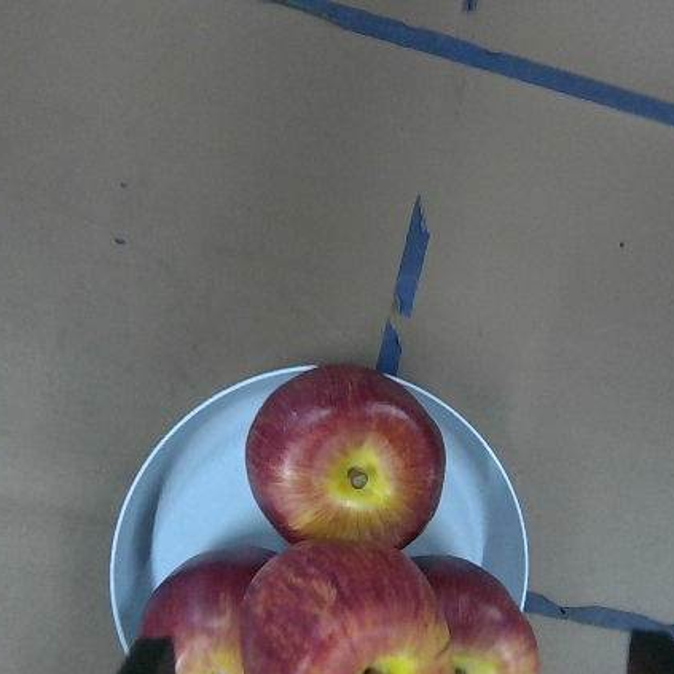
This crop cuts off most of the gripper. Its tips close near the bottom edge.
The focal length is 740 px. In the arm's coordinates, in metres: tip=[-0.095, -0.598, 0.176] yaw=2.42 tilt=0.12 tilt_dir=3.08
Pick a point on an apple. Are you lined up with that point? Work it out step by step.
Apple: at (344, 633)
Where the gripper would land: (365, 573)
Error right in the picture ≈ -0.007 m
Error up in the picture ≈ -0.014 m
Picture right, in the arm's axes = (cos(yaw), sin(yaw)) = (cos(2.42), sin(2.42)) = (-0.751, 0.661)
Picture up, in the arm's axes = (-sin(yaw), cos(yaw)) = (-0.661, -0.751)
Move = error right × picture right + error up × picture up = -0.007 × (-0.751, 0.661) + (-0.014) × (-0.661, -0.751) = (0.015, 0.006) m
New position = tip + move = (-0.095, -0.598) + (0.015, 0.006) = (-0.080, -0.592) m
Distance to move = √(0.015² + 0.006²) = 0.016 m
Lined up (within 0.02 m)? 0.016 < 0.02, so yes
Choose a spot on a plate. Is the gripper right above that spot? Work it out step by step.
Plate: at (188, 505)
Where the gripper would land: (365, 573)
Error right in the picture ≈ -0.066 m
Error up in the picture ≈ 0.001 m
Picture right, in the arm's axes = (cos(yaw), sin(yaw)) = (cos(2.42), sin(2.42)) = (-0.751, 0.661)
Picture up, in the arm's axes = (-sin(yaw), cos(yaw)) = (-0.661, -0.751)
Move = error right × picture right + error up × picture up = -0.066 × (-0.751, 0.661) + 0.001 × (-0.661, -0.751) = (0.049, -0.044) m
New position = tip + move = (-0.095, -0.598) + (0.049, -0.044) = (-0.046, -0.642) m
Distance to move = √(0.049² + (-0.044)²) = 0.066 m
Lined up (within 0.02 m)? 0.066 ≥ 0.02, so no
